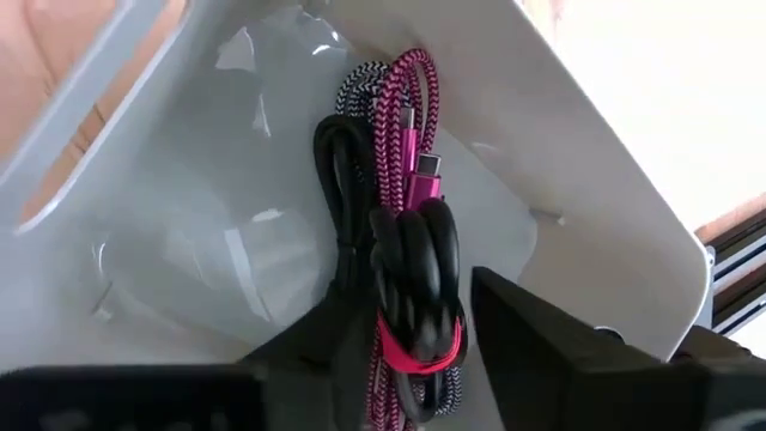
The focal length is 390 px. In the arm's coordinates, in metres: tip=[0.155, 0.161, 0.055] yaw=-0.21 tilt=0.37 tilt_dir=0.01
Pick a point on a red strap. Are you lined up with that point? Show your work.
Red strap: at (402, 363)
Spot straight below the gripper: (426, 281)
Gap right in the image ≈ -0.009 m
Gap up in the image ≈ -0.022 m
Image right, in the arm's axes = (cos(yaw), sin(yaw)) = (cos(-0.21), sin(-0.21)) = (0.978, -0.208)
Image up, in the arm's axes = (-sin(yaw), cos(yaw)) = (0.208, 0.978)
Move = gap right × image right + gap up × image up = -0.009 × (0.978, -0.208) + (-0.022) × (0.208, 0.978) = (-0.013, -0.020) m
Goal = tip + move = (0.155, 0.161) + (-0.013, -0.020) = (0.142, 0.141) m
Length of the move = √((-0.013)² + (-0.020)²) = 0.024 m
Lined up (within 0.02 m)? 0.024 ≥ 0.02, so no
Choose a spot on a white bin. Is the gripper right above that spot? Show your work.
White bin: at (169, 263)
Spot straight below the gripper: (426, 281)
Gap right in the image ≈ -0.076 m
Gap up in the image ≈ -0.011 m, ignoring height (the point only appears above the landing spot because of the viewpoint)
Image right, in the arm's axes = (cos(yaw), sin(yaw)) = (cos(-0.21), sin(-0.21)) = (0.978, -0.208)
Image up, in the arm's axes = (-sin(yaw), cos(yaw)) = (0.208, 0.978)
Move = gap right × image right + gap up × image up = -0.076 × (0.978, -0.208) + (-0.011) × (0.208, 0.978) = (-0.077, 0.005) m
Goal = tip + move = (0.155, 0.161) + (-0.077, 0.005) = (0.078, 0.166) m
Length of the move = √((-0.077)² + 0.005²) = 0.077 m
Lined up (within 0.02 m)? 0.077 ≥ 0.02, so no
